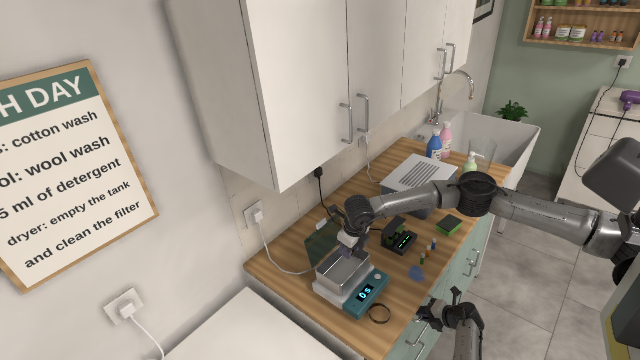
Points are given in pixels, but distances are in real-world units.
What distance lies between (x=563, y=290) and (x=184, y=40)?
245.2cm

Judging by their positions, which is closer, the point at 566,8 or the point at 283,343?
the point at 283,343

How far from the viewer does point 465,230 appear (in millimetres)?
1354

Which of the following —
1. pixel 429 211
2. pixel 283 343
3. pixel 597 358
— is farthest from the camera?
pixel 597 358

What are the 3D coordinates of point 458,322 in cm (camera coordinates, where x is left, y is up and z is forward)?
(-40.9, -42.1, 102.0)

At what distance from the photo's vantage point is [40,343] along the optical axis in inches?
32.77

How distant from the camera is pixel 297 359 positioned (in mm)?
1042

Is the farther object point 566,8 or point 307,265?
point 566,8

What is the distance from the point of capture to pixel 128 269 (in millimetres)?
948

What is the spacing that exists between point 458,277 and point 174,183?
1.396 meters

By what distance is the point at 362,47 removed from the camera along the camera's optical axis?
935 mm

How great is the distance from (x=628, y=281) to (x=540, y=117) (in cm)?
257.5

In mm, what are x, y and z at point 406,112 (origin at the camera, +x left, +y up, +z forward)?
(-491, 383, 1961)

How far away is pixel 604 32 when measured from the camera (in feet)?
7.755

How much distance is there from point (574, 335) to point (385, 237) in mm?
1399

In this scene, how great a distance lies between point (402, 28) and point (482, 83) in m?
2.186

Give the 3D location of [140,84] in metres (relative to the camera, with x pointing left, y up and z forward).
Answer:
(0.424, 0.226, 0.816)

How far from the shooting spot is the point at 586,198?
254.2 centimetres

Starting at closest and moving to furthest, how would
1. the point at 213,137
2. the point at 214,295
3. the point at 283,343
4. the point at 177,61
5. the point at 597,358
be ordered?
the point at 177,61 → the point at 213,137 → the point at 283,343 → the point at 214,295 → the point at 597,358

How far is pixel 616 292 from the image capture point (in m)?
0.764

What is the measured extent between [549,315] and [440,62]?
64.35 inches

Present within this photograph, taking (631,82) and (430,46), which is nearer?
(430,46)

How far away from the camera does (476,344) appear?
3.075 feet
